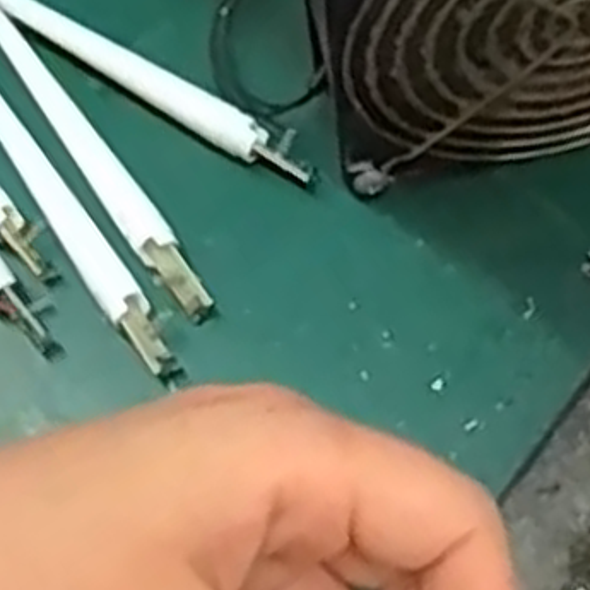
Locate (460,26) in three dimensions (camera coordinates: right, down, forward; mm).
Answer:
(37, -60, 273)

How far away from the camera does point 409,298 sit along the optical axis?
323 millimetres

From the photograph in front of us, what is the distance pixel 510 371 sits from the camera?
313mm

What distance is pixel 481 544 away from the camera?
212 mm

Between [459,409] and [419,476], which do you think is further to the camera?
[459,409]

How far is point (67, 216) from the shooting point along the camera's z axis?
0.333 meters

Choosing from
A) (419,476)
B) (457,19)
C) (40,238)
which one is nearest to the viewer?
(419,476)

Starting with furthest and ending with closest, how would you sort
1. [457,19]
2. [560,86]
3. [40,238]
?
[40,238]
[560,86]
[457,19]

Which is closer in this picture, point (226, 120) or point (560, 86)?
point (560, 86)

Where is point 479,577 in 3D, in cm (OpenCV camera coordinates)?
(3.2, 4.9, 21.2)

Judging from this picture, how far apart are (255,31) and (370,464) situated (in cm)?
18.3

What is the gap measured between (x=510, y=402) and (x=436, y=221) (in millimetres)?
55

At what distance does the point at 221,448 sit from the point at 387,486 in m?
0.029

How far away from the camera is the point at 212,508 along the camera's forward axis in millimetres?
197

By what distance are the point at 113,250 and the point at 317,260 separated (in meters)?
0.054

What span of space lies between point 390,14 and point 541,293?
0.094 metres

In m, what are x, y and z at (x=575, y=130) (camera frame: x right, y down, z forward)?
(0.074, -0.044, 0.325)

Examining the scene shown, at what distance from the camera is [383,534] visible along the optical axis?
210mm

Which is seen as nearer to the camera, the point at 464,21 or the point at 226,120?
the point at 464,21

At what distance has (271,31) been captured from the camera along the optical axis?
0.350m

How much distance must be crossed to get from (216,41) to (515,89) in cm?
10.2

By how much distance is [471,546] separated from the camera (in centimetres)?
21.2

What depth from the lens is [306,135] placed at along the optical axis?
33.8 cm
